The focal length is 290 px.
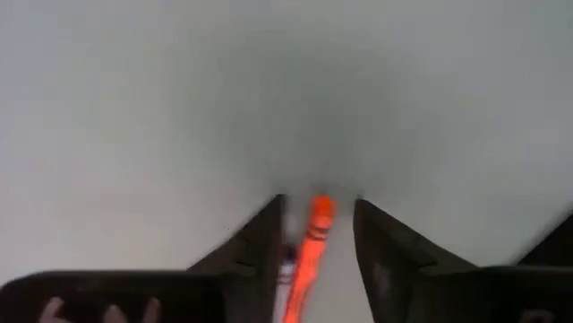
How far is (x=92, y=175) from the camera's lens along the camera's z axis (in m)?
0.110

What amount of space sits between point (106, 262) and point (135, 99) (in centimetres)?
8.0

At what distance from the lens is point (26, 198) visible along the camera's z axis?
0.114m

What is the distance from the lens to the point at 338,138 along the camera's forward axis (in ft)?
0.344

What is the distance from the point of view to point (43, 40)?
0.291 ft

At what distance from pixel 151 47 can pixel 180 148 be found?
35mm

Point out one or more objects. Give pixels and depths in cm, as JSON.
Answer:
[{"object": "orange crayon", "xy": [312, 235], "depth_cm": 11.1}]

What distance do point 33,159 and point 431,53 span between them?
145 millimetres

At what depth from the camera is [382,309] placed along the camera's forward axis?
7.8 centimetres

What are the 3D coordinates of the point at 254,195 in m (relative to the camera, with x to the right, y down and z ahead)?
(-0.014, 0.013, 0.115)

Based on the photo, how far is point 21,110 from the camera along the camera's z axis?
0.098 metres

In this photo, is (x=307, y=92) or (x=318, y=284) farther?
(x=318, y=284)

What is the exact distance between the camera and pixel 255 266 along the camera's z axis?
0.062 m

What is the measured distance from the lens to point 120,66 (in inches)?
3.64

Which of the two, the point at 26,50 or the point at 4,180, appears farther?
the point at 4,180

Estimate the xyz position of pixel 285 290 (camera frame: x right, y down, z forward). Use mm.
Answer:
(-2, 55, 126)

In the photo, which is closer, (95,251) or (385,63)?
(385,63)

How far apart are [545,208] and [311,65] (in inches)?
4.50
